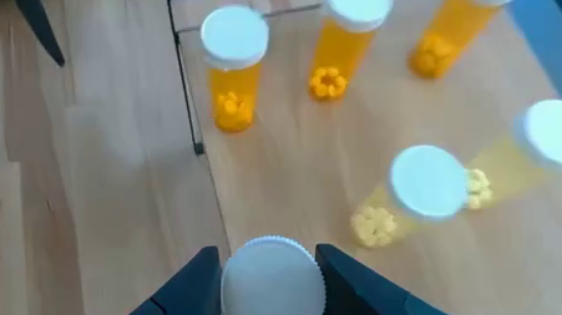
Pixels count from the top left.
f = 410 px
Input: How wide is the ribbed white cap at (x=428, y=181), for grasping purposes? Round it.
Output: 0.03 m
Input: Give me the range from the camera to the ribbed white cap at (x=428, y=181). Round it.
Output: 0.14 m
